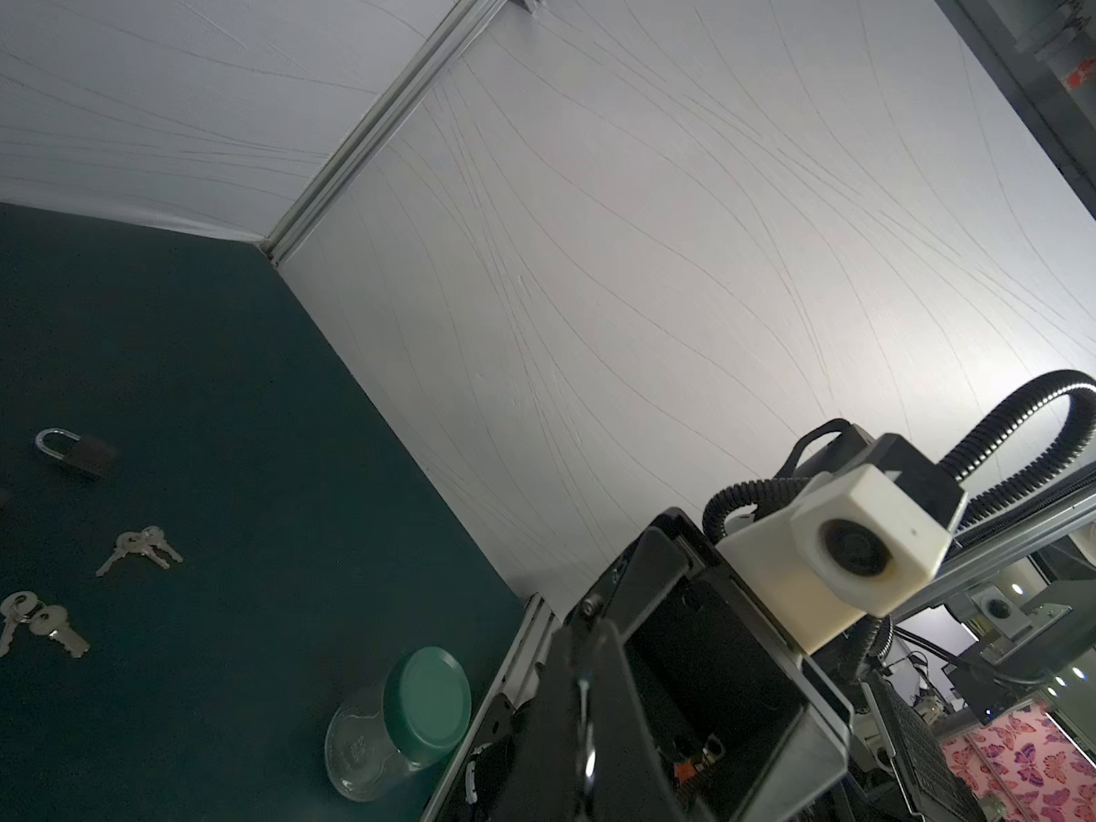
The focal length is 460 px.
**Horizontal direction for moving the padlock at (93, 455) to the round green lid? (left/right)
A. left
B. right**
B.

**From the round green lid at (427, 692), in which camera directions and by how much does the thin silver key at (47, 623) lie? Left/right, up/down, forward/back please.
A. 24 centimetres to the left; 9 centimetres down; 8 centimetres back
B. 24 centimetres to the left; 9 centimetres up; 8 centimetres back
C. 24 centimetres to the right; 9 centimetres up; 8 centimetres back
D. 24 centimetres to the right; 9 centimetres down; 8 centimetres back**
B.

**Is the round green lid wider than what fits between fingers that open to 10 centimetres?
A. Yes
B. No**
B.

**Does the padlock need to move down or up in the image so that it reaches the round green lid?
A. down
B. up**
A.

